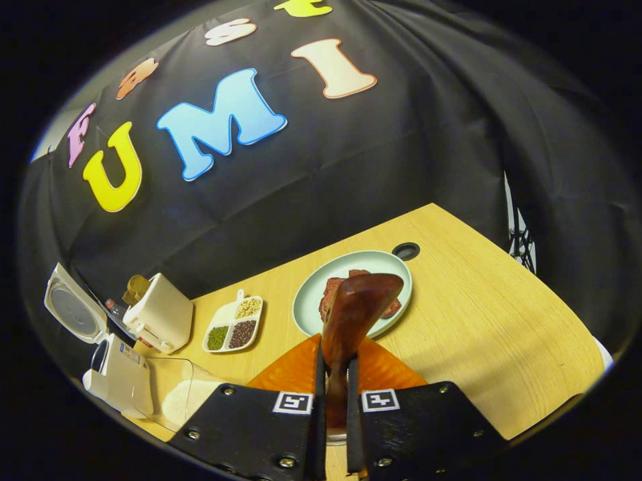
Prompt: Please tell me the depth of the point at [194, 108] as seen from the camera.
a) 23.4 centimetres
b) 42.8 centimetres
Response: b

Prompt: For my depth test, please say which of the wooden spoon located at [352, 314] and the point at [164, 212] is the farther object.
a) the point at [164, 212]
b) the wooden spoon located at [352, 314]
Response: a

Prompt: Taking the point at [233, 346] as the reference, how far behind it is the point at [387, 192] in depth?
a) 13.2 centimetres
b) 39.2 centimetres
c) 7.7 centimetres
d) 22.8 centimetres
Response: d

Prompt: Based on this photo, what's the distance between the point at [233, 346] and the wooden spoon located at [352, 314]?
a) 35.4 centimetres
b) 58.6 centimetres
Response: a

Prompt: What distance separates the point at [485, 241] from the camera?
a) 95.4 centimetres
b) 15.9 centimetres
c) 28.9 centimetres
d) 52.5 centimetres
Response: c

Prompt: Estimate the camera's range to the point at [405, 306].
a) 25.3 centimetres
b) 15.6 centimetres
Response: a

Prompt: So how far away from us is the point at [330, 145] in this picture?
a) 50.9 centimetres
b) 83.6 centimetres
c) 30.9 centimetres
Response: a

